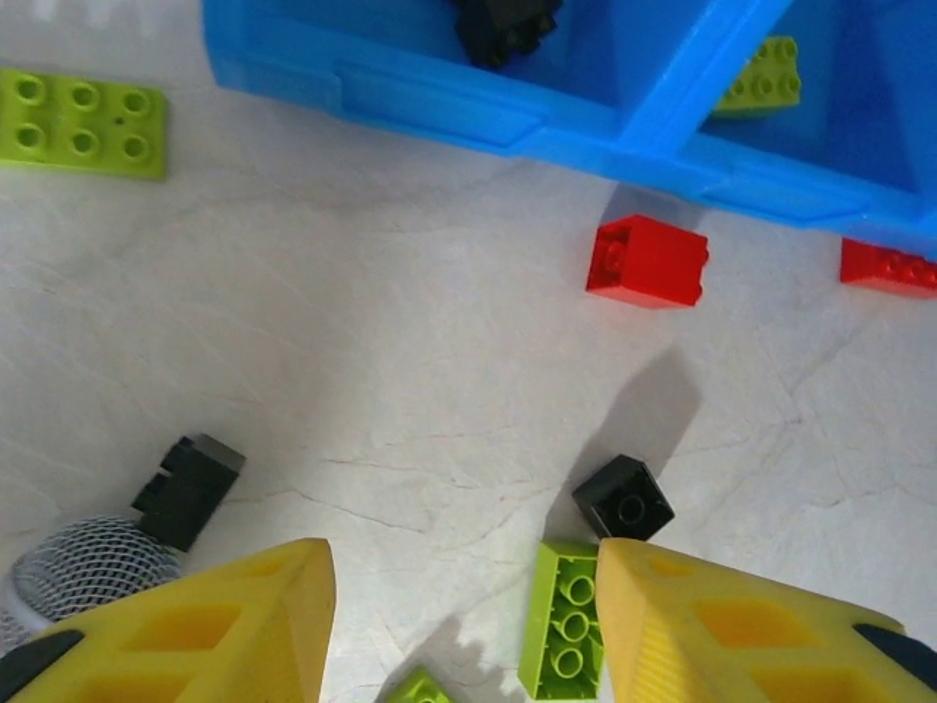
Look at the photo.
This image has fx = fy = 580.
If the lime brick at (766,88) were knocked directly away from the lime green lego at (60,123), would it slide toward the right or left edge of the picture? -> right
If you cut the photo in half but wanted to keep the lime brick at (766,88), which half would you keep, left or right? -> right
Would shoving the lime green lego at (60,123) rightward bring it closer to the middle of the picture? -> yes
